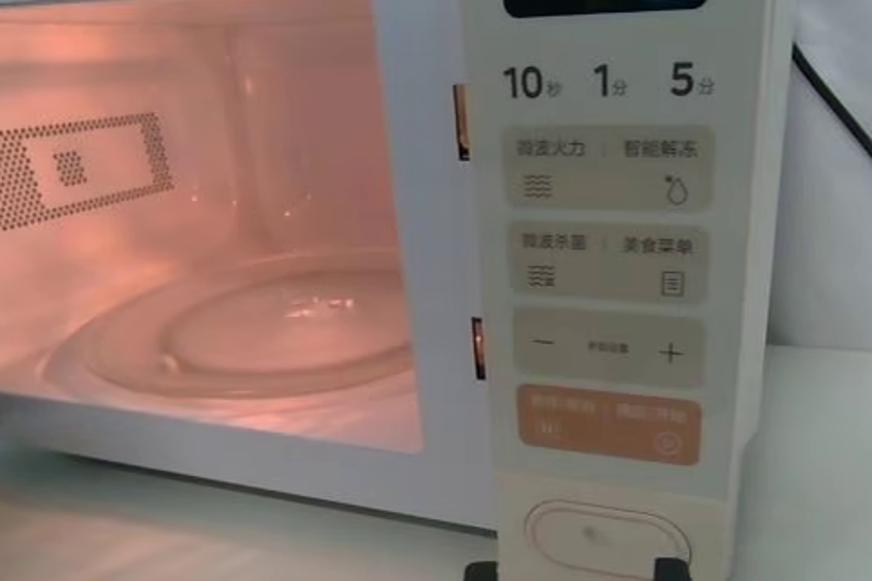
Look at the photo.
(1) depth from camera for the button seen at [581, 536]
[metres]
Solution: Roughly 0.251 m.
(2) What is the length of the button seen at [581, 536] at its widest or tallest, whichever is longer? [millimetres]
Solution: Best guess, 58 mm.
